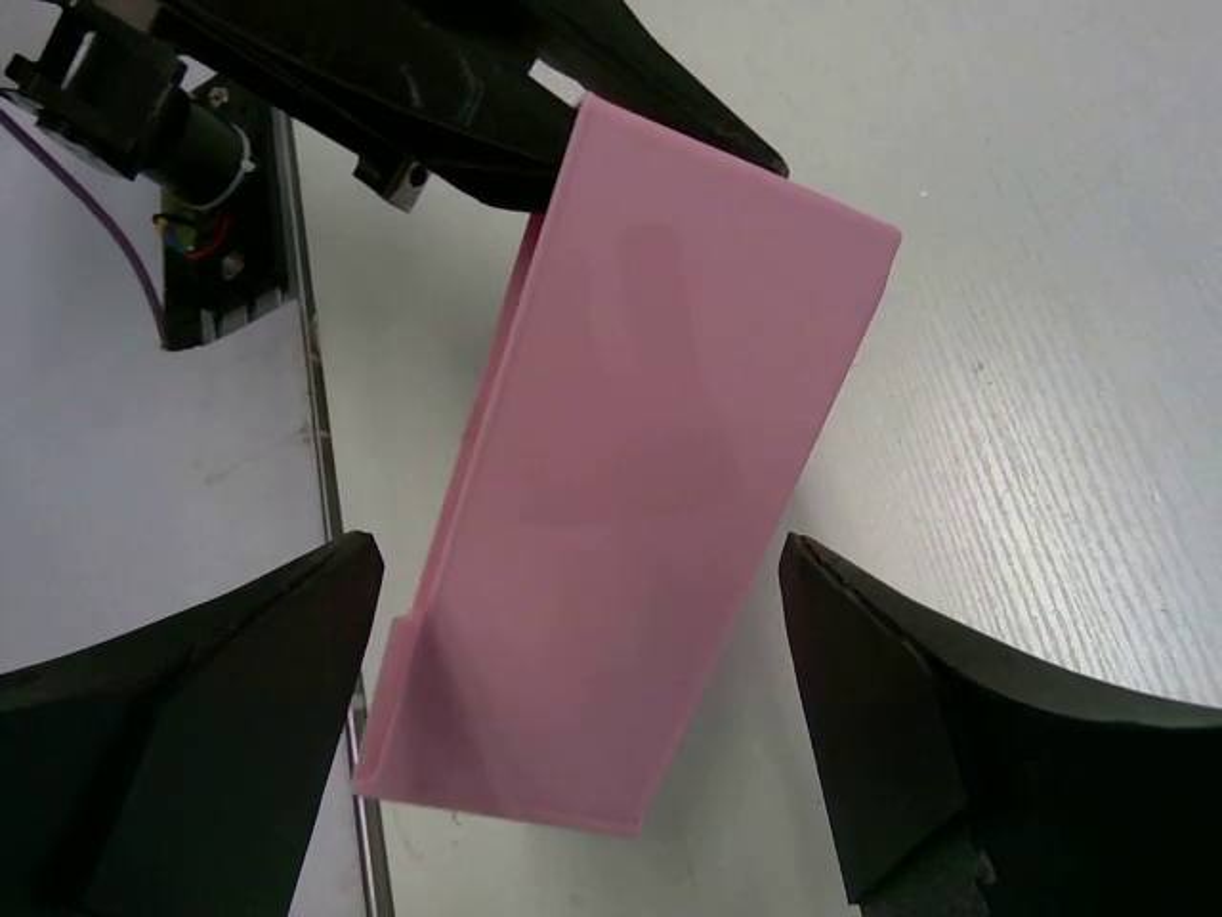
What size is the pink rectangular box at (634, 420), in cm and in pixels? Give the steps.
Real size ≈ 15.9 cm
Opposite edges: (465, 808), (747, 164)
Apparent size = √((747 − 465)² + (808 − 164)²) = 703 px
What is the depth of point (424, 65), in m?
0.14
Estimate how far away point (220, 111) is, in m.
0.54
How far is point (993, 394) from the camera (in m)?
0.32
